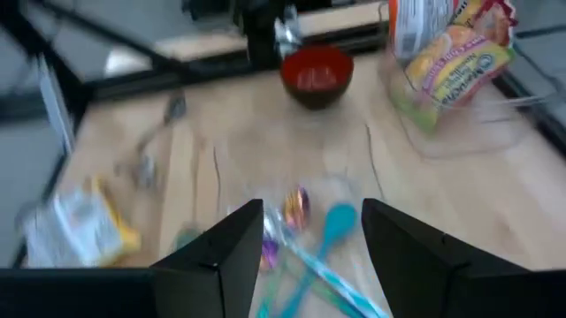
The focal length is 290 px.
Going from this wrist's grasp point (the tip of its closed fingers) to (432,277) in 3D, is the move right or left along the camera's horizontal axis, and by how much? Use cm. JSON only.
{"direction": "right", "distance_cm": 2.2}

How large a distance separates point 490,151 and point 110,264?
0.51 meters

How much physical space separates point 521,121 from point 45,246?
64.5 centimetres

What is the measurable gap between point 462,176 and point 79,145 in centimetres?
60.3

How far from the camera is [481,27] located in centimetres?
38.6

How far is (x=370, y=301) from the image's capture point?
0.914 ft

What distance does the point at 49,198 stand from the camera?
1.429ft

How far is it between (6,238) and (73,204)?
5.35 inches

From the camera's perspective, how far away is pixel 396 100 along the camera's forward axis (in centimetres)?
45.1

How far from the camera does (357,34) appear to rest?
0.56 metres

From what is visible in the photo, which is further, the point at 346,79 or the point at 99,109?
the point at 99,109

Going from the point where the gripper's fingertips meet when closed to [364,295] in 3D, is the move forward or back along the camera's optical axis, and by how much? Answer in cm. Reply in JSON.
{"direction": "forward", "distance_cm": 19.1}

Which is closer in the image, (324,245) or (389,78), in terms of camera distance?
(324,245)

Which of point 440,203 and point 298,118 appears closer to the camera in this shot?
point 440,203

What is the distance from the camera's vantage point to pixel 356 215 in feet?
1.16

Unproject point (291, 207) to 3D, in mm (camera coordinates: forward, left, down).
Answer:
(354, -9, 57)

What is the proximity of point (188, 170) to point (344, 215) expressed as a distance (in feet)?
0.78

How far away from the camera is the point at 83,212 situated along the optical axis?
36.2 centimetres

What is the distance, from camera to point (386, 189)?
369mm

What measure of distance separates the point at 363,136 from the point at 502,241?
208 mm

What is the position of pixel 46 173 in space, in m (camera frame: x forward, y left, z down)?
(0.470, 0.396, 0.021)

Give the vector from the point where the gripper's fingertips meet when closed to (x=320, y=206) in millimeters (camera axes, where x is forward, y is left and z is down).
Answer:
(259, -36, 40)

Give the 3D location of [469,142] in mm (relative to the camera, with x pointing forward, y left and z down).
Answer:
(392, -255, -25)

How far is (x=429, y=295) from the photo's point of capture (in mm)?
65

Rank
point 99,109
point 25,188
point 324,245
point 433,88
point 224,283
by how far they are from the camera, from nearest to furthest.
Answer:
point 224,283
point 324,245
point 433,88
point 25,188
point 99,109

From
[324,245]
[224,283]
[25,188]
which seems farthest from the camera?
[25,188]

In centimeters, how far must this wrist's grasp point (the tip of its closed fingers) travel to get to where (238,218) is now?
3.4
